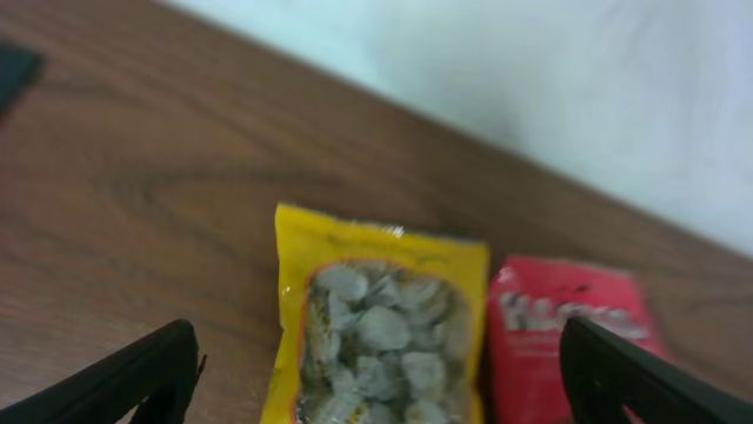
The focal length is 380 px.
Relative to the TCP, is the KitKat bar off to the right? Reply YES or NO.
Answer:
YES.
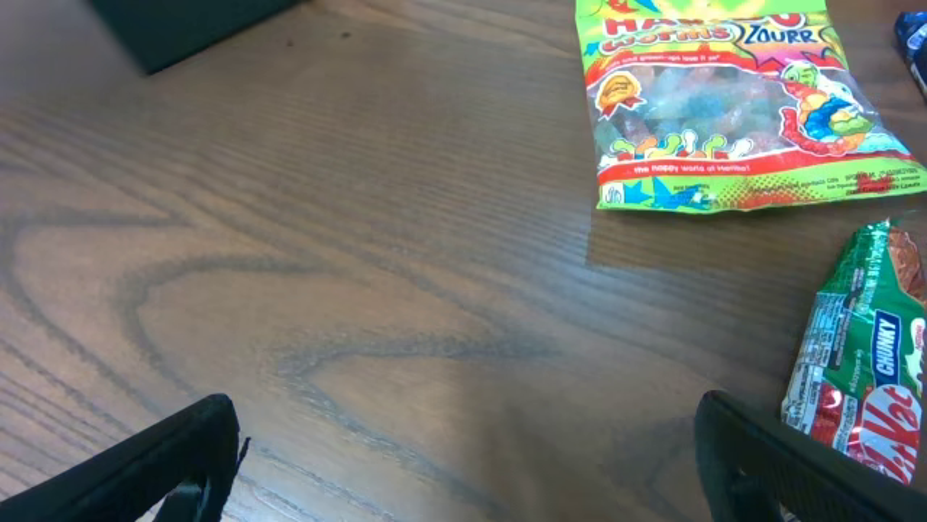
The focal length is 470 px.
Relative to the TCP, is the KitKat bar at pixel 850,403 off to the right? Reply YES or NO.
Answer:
YES.
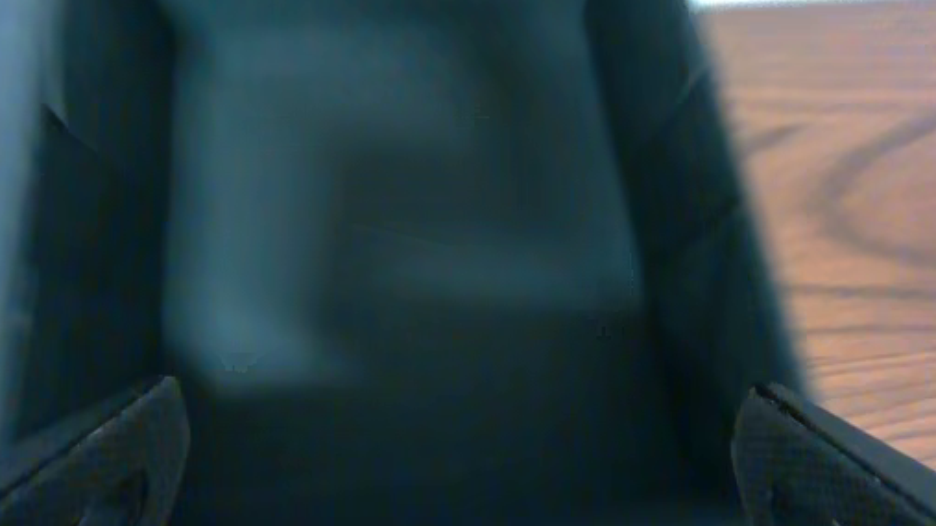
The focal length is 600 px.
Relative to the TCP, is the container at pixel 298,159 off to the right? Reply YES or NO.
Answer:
NO.
